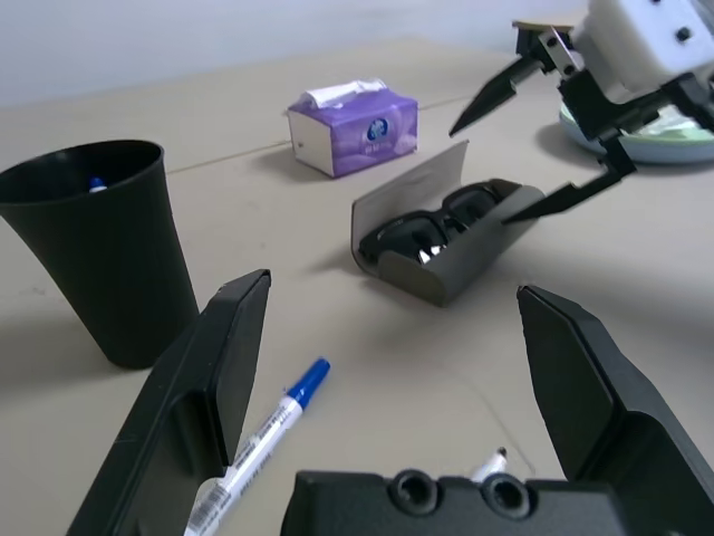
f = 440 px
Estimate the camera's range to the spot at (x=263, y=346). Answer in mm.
287
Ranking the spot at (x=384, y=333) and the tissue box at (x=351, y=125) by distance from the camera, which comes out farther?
tissue box at (x=351, y=125)
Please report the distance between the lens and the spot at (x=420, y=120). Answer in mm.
636
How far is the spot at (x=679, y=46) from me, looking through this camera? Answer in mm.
223
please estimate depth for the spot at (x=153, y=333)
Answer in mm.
261
